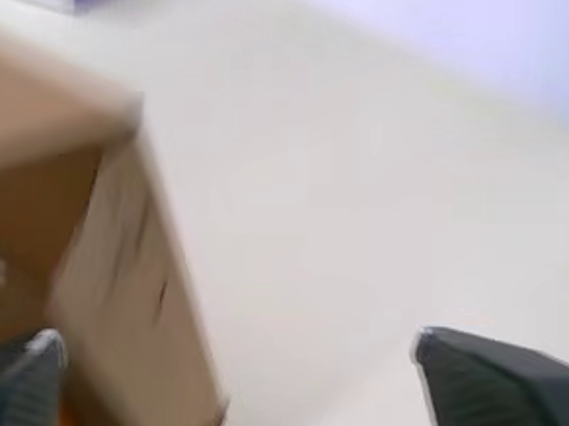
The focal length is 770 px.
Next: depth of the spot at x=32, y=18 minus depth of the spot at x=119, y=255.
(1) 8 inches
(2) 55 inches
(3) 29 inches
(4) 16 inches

(4)

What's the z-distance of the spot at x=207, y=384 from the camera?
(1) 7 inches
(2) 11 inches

(2)

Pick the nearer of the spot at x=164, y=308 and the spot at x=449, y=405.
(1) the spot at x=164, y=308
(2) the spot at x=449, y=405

(2)

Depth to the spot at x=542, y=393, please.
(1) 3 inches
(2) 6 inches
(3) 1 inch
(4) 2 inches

(1)

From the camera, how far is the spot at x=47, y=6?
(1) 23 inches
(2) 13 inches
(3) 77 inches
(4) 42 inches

(1)

